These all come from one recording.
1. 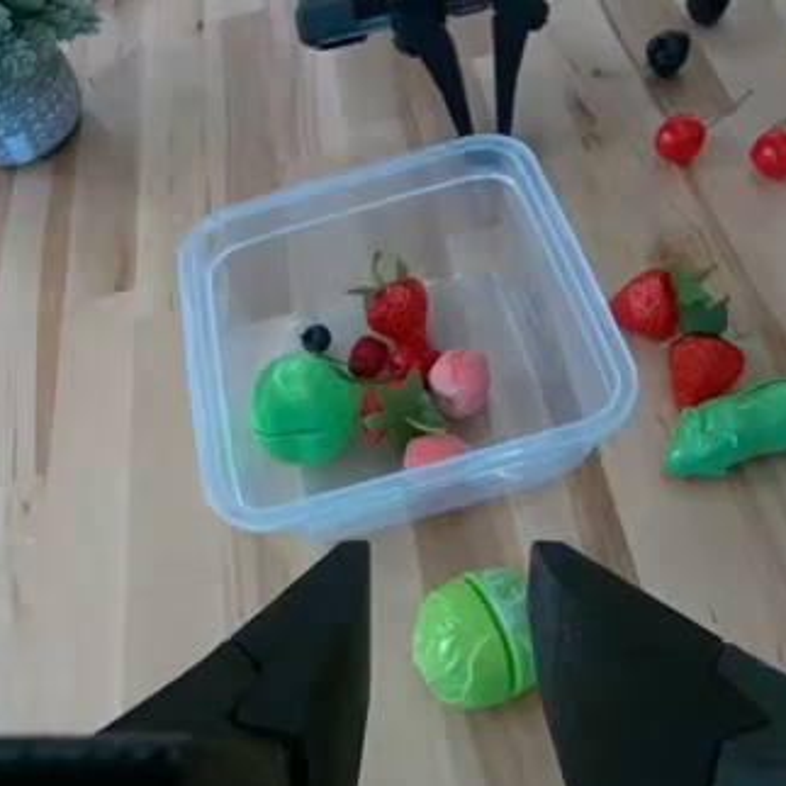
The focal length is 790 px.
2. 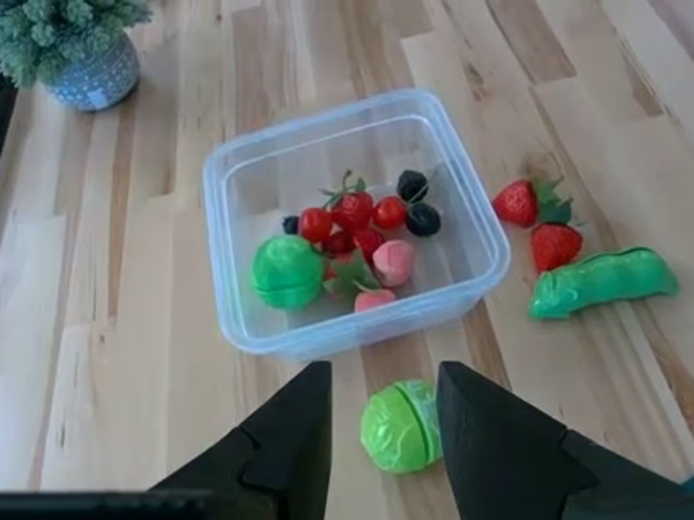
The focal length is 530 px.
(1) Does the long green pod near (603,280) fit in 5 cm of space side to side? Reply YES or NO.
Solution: YES
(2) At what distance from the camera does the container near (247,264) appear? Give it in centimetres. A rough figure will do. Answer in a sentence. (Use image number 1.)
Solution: The camera is 40 cm from the container near (247,264).
